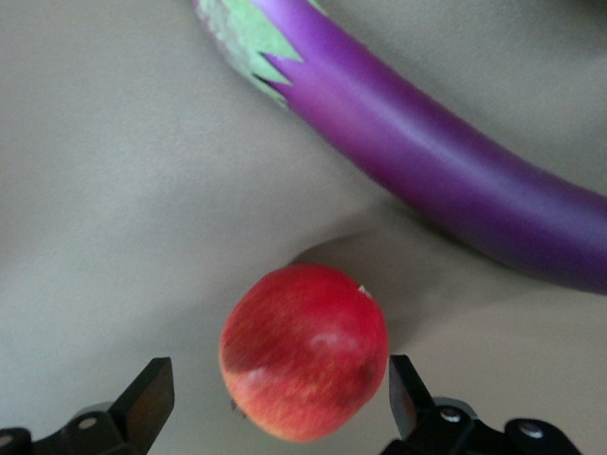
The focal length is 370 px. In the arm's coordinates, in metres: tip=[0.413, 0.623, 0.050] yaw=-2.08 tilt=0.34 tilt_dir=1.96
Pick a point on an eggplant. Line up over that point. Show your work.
Eggplant: at (435, 160)
Spot straight below the gripper: (281, 362)
Error right in the image ≈ 0.056 m
Error up in the image ≈ 0.090 m
Image right, in the arm's axes = (cos(yaw), sin(yaw)) = (cos(-2.08), sin(-2.08)) = (-0.487, -0.873)
Image up, in the arm's axes = (-sin(yaw), cos(yaw)) = (0.873, -0.487)
Move = error right × image right + error up × image up = 0.056 × (-0.487, -0.873) + 0.090 × (0.873, -0.487) = (0.051, -0.093) m
Goal = tip + move = (0.413, 0.623) + (0.051, -0.093) = (0.464, 0.530) m
Distance to move = √(0.051² + (-0.093)²) = 0.106 m
Lined up before the move (within 0.02 m)? 0.106 ≥ 0.02, so no
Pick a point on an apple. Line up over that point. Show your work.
Apple: at (305, 352)
Spot straight below the gripper: (281, 362)
Error right in the image ≈ 0.013 m
Error up in the image ≈ 0.019 m
Image right, in the arm's axes = (cos(yaw), sin(yaw)) = (cos(-2.08), sin(-2.08)) = (-0.487, -0.873)
Image up, in the arm's axes = (-sin(yaw), cos(yaw)) = (0.873, -0.487)
Move = error right × image right + error up × image up = 0.013 × (-0.487, -0.873) + 0.019 × (0.873, -0.487) = (0.010, -0.021) m
Goal = tip + move = (0.413, 0.623) + (0.010, -0.021) = (0.423, 0.602) m
Distance to move = √(0.010² + (-0.021)²) = 0.023 m
Lined up before the move (within 0.02 m)? 0.023 ≥ 0.02, so no
